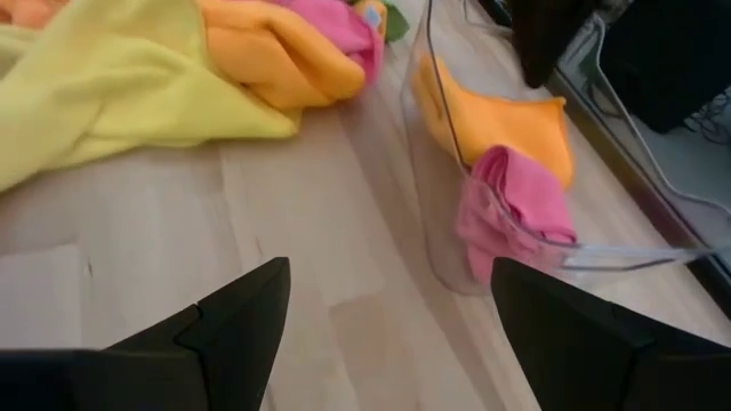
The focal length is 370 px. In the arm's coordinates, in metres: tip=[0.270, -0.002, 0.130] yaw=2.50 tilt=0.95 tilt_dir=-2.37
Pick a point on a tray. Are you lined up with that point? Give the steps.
Tray: pixel (440, 228)
Where the gripper would land, going straight down: (328, 364)
Error right in the image: about 0.088 m
Error up in the image: about 0.111 m
Image right, in the arm's axes = (cos(yaw), sin(yaw)) = (cos(2.50), sin(2.50)) = (-0.801, 0.598)
Image up, in the arm's axes = (-sin(yaw), cos(yaw)) = (-0.598, -0.801)
Move = error right * image right + error up * image up = 0.088 * (-0.801, 0.598) + 0.111 * (-0.598, -0.801) = (-0.137, -0.036) m
Target = tip + move = (0.270, -0.002) + (-0.137, -0.036) = (0.133, -0.038) m
Length of the move = sqrt((-0.137)^2 + (-0.036)^2) = 0.142 m
Lined up (within 0.02 m)? 0.142 >= 0.02, so no
